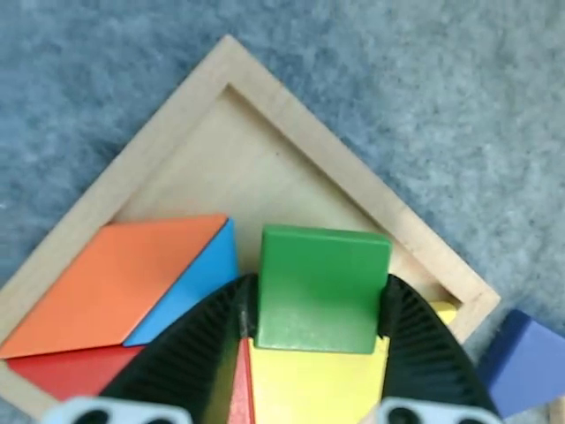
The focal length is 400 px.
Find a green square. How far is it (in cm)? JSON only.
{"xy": [322, 278], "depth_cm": 10.8}
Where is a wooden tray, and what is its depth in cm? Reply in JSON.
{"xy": [232, 146], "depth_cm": 12.0}
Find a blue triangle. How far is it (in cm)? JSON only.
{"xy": [213, 269], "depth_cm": 11.7}
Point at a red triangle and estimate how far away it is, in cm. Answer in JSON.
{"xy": [65, 374], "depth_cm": 11.6}
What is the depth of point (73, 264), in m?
0.112
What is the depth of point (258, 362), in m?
0.124
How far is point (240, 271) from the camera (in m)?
0.127
